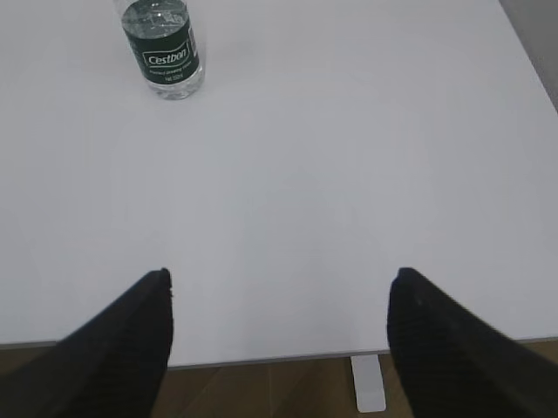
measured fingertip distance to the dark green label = 32.1 centimeters
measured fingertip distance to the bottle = 31.1 centimeters
